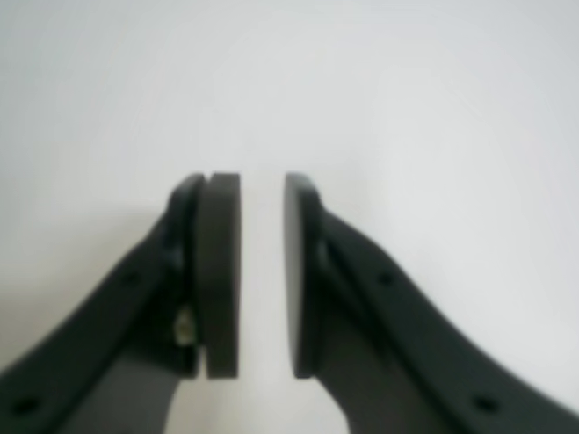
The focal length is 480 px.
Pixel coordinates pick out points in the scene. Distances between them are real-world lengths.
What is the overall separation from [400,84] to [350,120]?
0.03m

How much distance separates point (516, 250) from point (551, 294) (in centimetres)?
1.8

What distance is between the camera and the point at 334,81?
18.9 centimetres

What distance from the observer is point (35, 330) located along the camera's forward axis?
0.15 meters

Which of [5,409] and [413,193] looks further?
[413,193]

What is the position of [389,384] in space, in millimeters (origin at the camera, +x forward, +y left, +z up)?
(69, -14, -24)

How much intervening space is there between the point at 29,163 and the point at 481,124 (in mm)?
168

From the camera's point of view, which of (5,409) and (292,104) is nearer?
(5,409)

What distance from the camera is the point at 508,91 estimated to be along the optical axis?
19.4 cm

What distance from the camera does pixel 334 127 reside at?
18.4cm

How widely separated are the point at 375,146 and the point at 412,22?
0.189 ft

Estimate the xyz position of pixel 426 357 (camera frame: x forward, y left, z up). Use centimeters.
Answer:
(6.5, -1.8, -1.9)

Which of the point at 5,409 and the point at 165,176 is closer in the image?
the point at 5,409

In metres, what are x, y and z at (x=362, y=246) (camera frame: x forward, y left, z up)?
(0.091, -0.013, -0.006)

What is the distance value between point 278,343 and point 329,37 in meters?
0.12

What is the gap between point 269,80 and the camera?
18.7 centimetres

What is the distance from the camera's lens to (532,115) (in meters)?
0.19

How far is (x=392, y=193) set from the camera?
177 millimetres

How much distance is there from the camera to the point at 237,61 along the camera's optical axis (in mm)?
188

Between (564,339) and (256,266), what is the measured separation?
0.346ft

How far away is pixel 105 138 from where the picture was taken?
0.17 m
